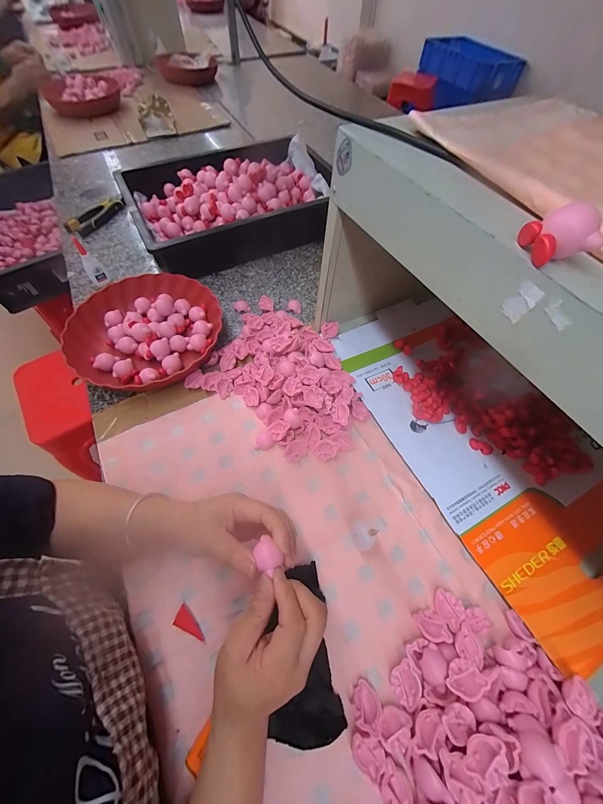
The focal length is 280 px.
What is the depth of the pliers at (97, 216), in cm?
66.7
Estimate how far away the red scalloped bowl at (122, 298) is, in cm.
47.3
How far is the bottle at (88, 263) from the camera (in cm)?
52.6
